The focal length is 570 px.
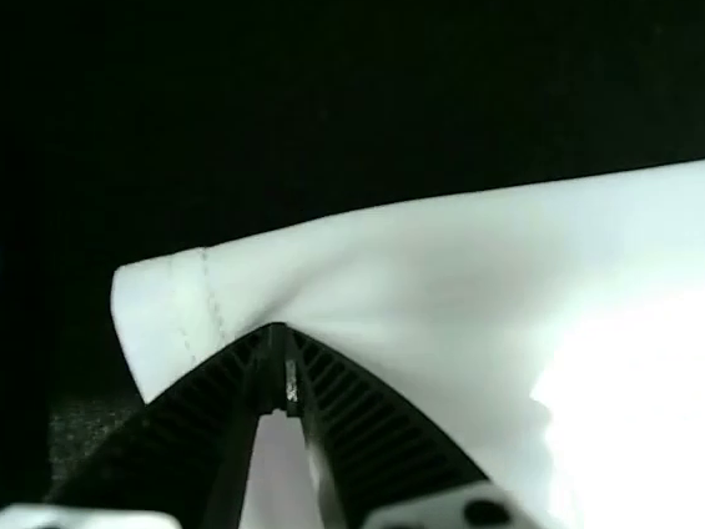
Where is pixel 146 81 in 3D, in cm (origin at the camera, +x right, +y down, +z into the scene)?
(-4.7, -4.2, 12.8)

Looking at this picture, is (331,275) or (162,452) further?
(331,275)

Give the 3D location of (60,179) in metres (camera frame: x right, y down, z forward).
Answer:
(-0.069, -0.020, 0.132)

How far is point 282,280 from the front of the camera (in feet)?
0.430

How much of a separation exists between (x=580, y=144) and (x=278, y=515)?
0.375ft

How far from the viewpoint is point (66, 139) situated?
13.0 cm

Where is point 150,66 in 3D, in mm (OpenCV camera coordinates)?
(-46, -45, 127)

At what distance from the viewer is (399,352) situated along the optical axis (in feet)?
0.444

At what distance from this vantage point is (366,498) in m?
0.083

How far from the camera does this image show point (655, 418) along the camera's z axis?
13.8 centimetres

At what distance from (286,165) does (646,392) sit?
100 mm

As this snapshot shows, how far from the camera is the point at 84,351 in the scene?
14.3 centimetres

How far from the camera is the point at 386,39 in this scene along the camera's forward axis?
12.6 cm

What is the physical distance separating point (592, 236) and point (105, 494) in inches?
4.32

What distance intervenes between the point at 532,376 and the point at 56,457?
0.412 feet

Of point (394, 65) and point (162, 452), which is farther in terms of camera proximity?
point (394, 65)

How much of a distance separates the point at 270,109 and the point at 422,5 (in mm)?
40

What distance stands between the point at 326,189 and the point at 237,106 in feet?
0.091

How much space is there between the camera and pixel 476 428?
13.9 cm

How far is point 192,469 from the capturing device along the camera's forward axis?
0.087m

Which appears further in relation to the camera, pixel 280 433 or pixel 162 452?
pixel 280 433
